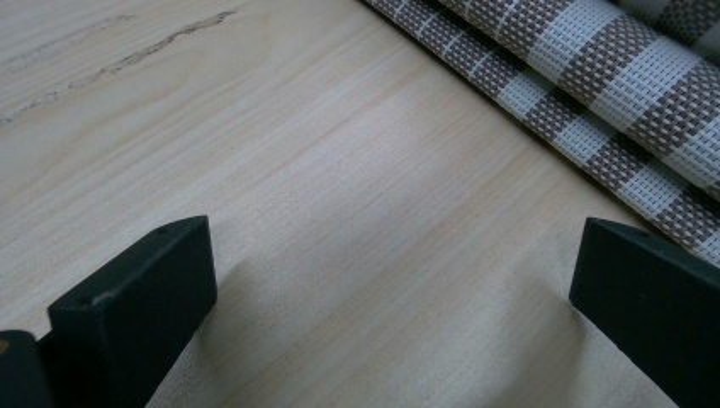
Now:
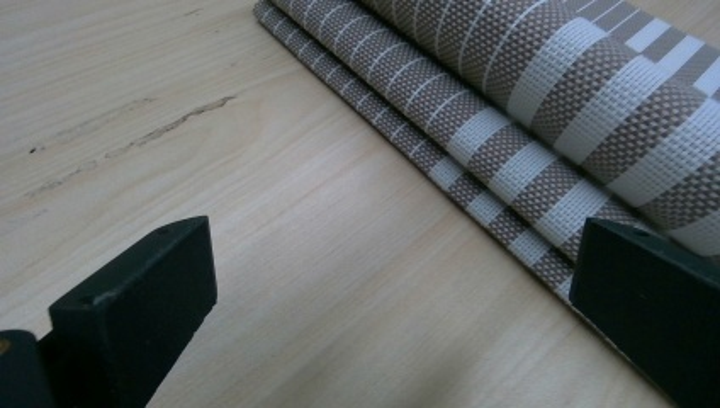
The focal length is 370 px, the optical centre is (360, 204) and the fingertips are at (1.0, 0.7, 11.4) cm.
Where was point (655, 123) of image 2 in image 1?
out of view
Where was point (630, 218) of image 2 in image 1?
out of view
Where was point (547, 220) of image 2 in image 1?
[688, 148]
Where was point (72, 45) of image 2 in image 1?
out of view
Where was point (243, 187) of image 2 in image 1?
[249, 121]
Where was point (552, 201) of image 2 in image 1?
[698, 120]
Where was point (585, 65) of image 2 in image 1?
out of view
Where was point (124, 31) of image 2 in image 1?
out of view
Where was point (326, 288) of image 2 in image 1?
[366, 250]
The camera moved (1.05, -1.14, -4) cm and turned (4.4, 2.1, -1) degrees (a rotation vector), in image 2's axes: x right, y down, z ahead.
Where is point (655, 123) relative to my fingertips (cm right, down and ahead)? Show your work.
Same point in image 1: out of view, so can't triangulate
Estimated depth ≈ 11.2 cm
Right of the camera ≈ 9.1 cm
Down from the camera ≈ -2.5 cm
Offset = (right, down, depth) − fingertips = (9.1, -2.5, 11.2) − (1.0, 0.7, 11.4) = (8.1, -3.2, -0.2) cm
Between the fingers? no
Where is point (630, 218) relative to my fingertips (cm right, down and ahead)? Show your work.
Same point in image 1: out of view, so can't triangulate
Estimated depth ≈ 12.8 cm
Right of the camera ≈ 9.5 cm
Down from the camera ≈ 0.5 cm
Offset = (right, down, depth) − fingertips = (9.5, 0.5, 12.8) − (1.0, 0.7, 11.4) = (8.5, -0.2, 1.4) cm
Between the fingers? no
